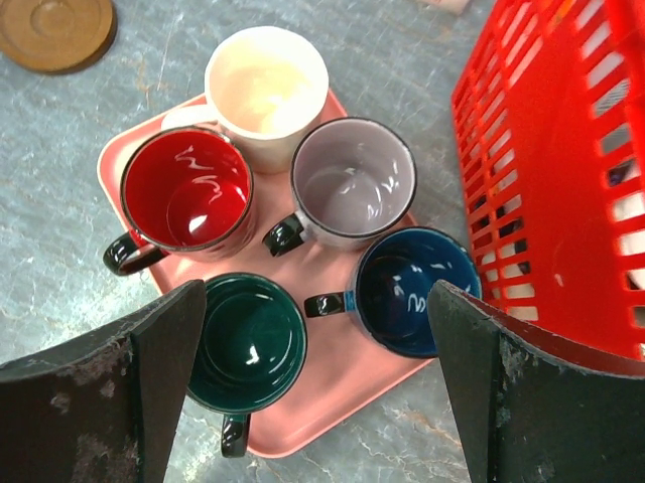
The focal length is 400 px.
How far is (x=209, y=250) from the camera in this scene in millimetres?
270

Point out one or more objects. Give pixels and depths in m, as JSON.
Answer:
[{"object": "pink tray", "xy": [333, 397], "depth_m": 0.327}]

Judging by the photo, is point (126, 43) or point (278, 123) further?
point (126, 43)

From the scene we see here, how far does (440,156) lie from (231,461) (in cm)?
32.7

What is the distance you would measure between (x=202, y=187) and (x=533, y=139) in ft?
0.83

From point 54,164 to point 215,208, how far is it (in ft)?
0.50

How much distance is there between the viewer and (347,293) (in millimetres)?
269

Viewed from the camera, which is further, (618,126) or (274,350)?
(274,350)

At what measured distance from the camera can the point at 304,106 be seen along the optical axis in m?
0.32

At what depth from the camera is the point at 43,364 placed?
75 millimetres

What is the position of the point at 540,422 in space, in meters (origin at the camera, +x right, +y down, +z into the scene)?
(0.042, 0.034, 0.074)

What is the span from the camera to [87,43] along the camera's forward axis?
363 mm

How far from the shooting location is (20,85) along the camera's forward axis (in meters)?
0.36

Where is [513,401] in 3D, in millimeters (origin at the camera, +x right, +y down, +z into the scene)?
(42, 35, 85)

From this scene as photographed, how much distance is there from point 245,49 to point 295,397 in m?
0.28

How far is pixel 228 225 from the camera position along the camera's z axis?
34.2 cm

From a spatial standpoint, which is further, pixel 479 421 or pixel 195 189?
pixel 195 189

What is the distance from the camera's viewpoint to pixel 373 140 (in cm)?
29.6
